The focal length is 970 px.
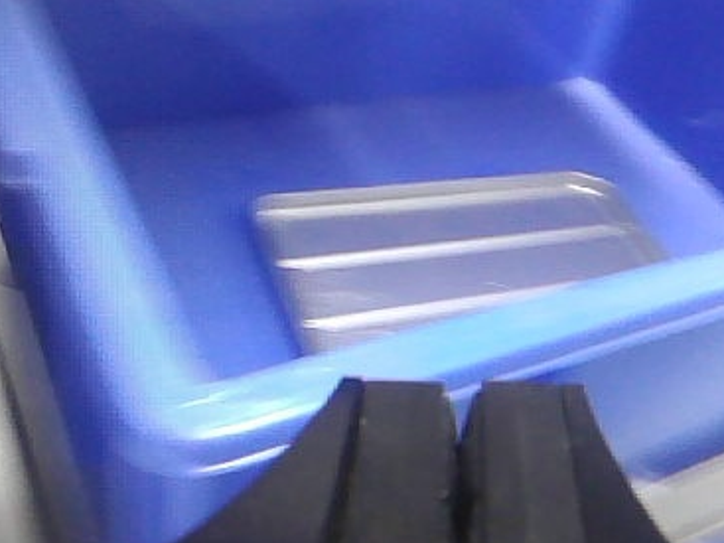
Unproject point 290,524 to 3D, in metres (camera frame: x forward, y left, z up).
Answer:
(0.088, 0.006, -0.022)

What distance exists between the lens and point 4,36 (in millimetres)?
351

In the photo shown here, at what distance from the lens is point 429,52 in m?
0.650

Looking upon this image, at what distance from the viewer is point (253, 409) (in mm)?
236

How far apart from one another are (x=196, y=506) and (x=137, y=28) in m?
0.365

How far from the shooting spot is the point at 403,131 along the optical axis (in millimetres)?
646

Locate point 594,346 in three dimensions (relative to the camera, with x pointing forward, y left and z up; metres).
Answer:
(0.296, -0.071, -0.023)

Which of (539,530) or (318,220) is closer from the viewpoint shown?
(539,530)

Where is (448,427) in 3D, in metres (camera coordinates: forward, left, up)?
(0.111, -0.010, -0.018)

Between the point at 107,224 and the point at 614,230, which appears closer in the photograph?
the point at 107,224

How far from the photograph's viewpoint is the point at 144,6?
1.757 feet

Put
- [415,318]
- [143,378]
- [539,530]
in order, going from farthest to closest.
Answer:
[415,318] > [143,378] > [539,530]

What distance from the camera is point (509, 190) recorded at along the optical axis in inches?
23.88

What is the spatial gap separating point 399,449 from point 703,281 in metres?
0.241

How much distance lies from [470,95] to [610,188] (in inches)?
4.99

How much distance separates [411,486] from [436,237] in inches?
18.36

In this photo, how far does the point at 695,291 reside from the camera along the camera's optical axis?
315 millimetres

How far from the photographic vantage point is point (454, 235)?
22.29 inches

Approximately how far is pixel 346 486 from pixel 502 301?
437 millimetres

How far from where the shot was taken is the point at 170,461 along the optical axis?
0.762 ft

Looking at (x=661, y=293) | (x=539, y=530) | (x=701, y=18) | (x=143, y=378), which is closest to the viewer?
(x=539, y=530)

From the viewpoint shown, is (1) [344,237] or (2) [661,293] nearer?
(2) [661,293]
